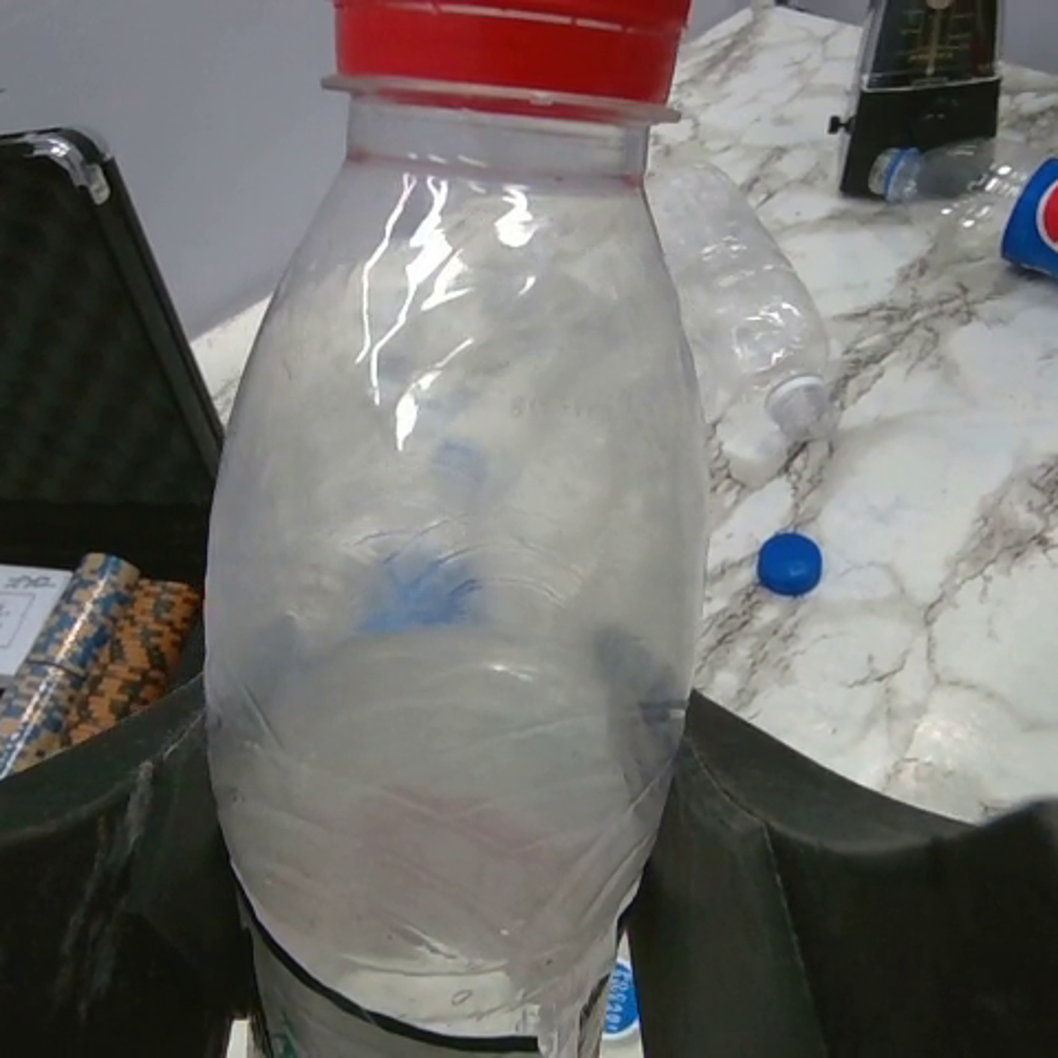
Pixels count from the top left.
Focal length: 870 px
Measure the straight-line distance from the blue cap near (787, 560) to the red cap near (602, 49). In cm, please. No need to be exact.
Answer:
37 cm
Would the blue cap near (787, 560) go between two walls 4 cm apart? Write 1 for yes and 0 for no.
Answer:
1
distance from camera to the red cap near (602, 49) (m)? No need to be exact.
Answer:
0.07 m
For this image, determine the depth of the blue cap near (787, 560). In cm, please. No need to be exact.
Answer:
41 cm
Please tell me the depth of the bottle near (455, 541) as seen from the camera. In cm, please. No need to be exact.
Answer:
8 cm
